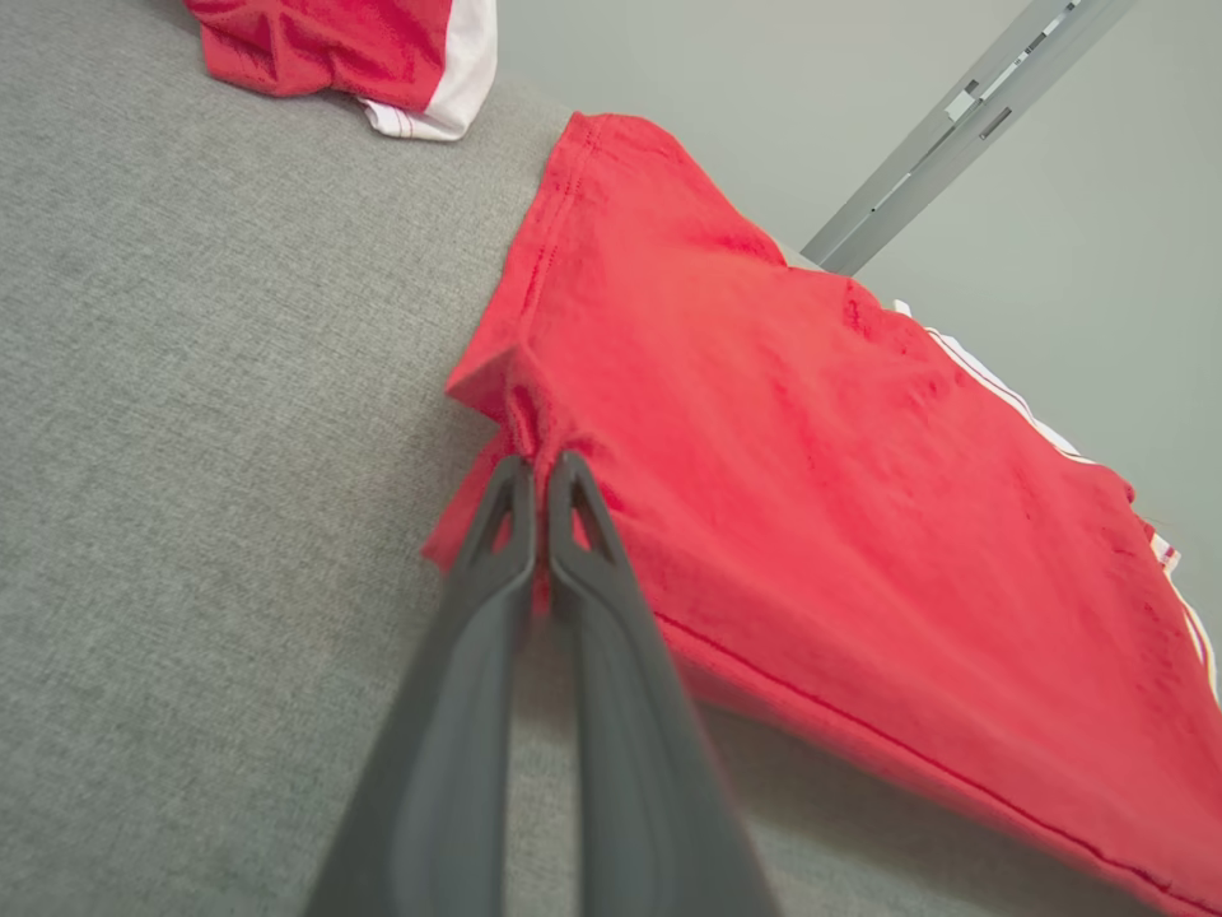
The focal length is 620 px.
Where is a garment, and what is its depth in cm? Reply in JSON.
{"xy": [404, 52], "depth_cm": 25.4}
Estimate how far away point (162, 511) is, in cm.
13.5
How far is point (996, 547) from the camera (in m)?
0.26
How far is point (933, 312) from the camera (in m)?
0.76
